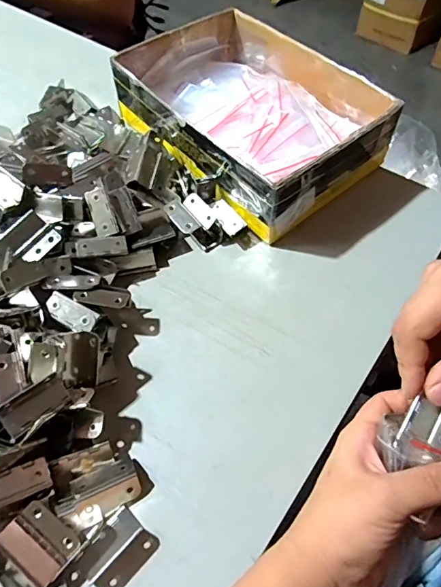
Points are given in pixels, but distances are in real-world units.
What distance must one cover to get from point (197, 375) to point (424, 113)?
1892mm

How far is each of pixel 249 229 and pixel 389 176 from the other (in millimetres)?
171

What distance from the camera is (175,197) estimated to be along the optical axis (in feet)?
1.395

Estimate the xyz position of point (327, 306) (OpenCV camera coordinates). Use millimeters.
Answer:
(92, 11, 375)

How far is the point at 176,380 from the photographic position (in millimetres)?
341

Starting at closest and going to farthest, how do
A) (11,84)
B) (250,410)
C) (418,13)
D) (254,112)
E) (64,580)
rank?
(64,580)
(250,410)
(254,112)
(11,84)
(418,13)

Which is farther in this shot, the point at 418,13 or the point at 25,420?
the point at 418,13

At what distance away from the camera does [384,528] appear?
0.761ft

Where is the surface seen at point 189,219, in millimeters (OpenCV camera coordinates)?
(-28, -68, 402)

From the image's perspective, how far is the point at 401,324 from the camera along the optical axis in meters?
0.253

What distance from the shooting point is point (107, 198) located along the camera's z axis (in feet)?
1.241

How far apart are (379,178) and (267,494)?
0.333 meters

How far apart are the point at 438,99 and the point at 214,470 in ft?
6.418

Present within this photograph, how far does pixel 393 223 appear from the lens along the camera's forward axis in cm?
42.1

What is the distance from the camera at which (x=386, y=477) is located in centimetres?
24.5

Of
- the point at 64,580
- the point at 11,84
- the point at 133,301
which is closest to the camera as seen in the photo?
the point at 64,580

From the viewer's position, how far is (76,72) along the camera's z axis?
55.5cm

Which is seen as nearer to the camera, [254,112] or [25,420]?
[25,420]

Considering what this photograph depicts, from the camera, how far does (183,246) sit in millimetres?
412

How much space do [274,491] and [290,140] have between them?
31.4 centimetres

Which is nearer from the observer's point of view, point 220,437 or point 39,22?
point 220,437

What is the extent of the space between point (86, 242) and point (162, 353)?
11.4 centimetres

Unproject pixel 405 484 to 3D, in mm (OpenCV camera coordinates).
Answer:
(101, 104, 239)
